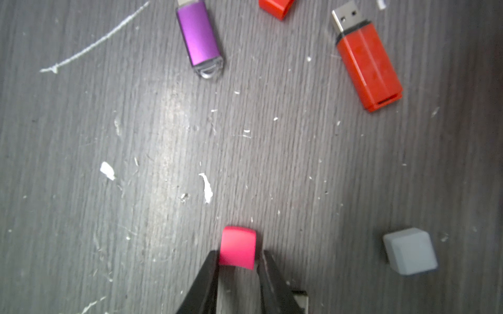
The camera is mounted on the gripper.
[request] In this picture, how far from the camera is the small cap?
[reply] 0.088 m
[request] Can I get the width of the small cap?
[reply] 0.018 m
